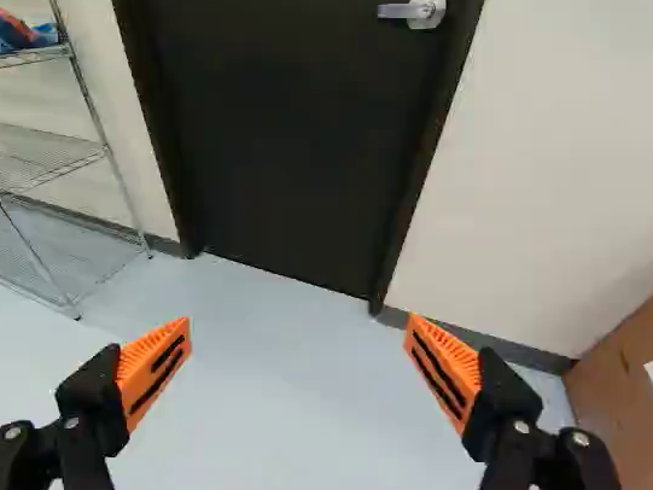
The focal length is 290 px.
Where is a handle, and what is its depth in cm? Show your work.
Position in the image: (414, 7)
Edges: (378, 7), (445, 7)
Apparent size = 445 − 378 = 67 px
Real size ≈ 15.0 cm
Distance from the camera = focal length × real size / apparent size = 290 × 15.0 / 67 = 64.9 cm
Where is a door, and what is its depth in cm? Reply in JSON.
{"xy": [281, 112], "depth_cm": 90.6}
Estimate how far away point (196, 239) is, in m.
1.388
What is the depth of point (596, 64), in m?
0.542
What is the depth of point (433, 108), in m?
0.689
